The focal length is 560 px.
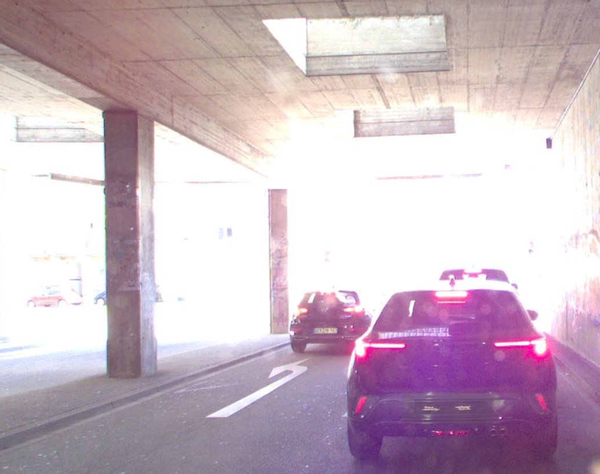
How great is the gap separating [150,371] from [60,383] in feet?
3.71

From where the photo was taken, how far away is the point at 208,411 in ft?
23.6

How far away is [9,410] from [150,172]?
400 centimetres

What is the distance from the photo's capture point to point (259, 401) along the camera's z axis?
7.54m

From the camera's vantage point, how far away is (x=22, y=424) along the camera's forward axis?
678 cm

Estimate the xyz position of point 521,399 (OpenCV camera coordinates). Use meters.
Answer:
(1.73, 1.27, 4.07)

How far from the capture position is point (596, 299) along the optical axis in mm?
8058

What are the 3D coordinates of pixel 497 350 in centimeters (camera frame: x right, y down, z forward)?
(152, 87, 406)

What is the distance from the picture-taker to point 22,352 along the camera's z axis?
17.0 m

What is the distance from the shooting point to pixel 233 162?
43.5 feet

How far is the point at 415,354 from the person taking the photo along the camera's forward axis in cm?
439

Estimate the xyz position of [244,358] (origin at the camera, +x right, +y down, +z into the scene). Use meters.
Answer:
(-0.92, 2.38, 11.70)

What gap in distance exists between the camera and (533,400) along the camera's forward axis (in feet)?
13.2

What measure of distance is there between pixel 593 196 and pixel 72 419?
24.9 ft

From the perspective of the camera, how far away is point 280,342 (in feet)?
45.9
